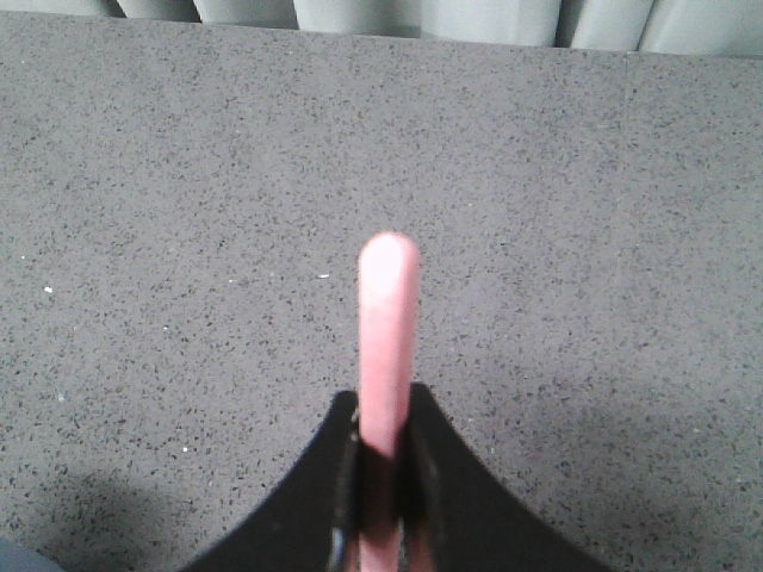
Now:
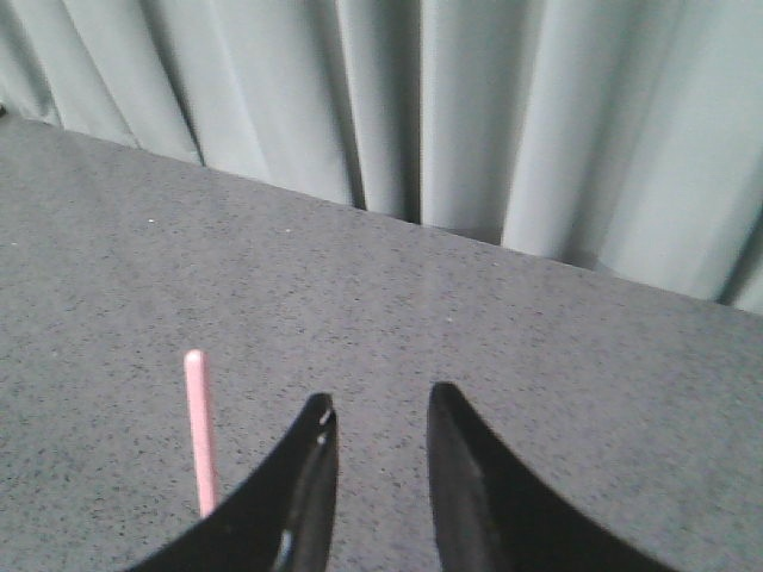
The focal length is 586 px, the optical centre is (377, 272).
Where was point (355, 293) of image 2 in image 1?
[115, 123]
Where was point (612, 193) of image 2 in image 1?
out of view
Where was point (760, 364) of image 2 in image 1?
[598, 106]
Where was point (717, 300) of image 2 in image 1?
[551, 43]
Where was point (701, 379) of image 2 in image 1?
[533, 138]
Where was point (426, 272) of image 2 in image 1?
[204, 79]
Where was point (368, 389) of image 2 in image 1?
[139, 236]
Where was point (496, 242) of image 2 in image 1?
[297, 29]
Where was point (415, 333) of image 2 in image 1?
[194, 156]
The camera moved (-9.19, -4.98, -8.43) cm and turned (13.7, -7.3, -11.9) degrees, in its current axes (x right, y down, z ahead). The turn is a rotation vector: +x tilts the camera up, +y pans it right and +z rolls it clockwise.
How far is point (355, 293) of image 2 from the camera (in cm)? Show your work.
Same point in image 1: (115, 123)
Lens distortion: small
With the camera's turn undone = (115, 123) rotated by (-13.7, 7.3, 11.9) degrees = (227, 230)
Disparity in x = 227 - 355 = -128 px
Pixels from centre = 227 - 377 = -150 px
Depth = (focal length · move right - pixels from centre · move ahead) / disparity = (586 · (-9.19) - (-150) · (-8.43)) / (-128) = (-5385.34 - 1264.5) / (-128) = -6649.84 / (-128) = 52.0 cm
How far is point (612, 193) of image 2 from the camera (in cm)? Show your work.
Same point in image 1: out of view, so can't triangulate
Estimated depth ≈ 50.7 cm
